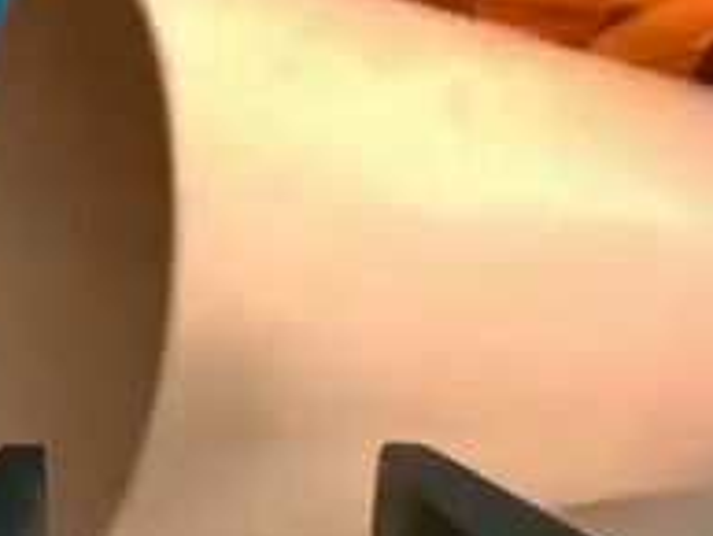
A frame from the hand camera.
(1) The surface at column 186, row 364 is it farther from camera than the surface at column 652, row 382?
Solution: No
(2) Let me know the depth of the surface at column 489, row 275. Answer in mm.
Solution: 132 millimeters
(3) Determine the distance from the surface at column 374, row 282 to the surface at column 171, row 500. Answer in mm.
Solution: 29 millimeters
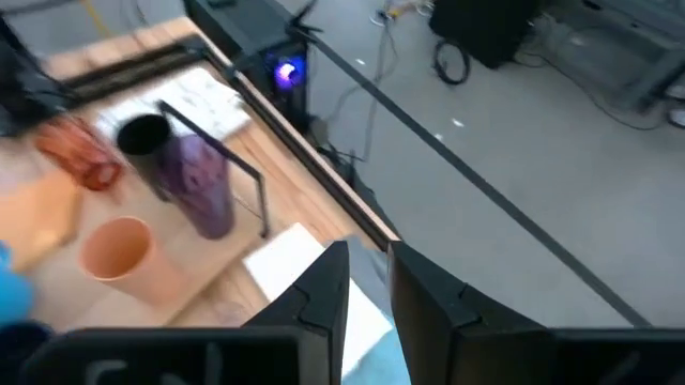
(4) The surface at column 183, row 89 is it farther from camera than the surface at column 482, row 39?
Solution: No
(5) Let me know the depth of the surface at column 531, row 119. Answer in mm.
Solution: 2163 millimeters
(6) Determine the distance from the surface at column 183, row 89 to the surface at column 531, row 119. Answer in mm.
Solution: 2111 millimeters
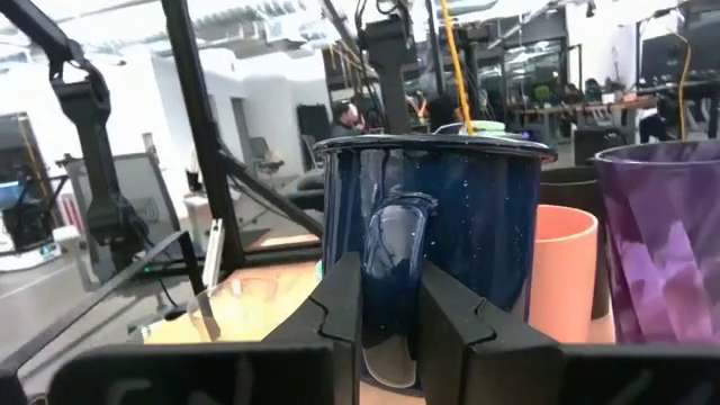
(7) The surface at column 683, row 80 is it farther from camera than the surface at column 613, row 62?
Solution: No
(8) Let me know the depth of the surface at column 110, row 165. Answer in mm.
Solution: 743 millimeters
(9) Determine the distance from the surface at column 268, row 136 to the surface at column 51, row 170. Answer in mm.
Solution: 2456 millimeters
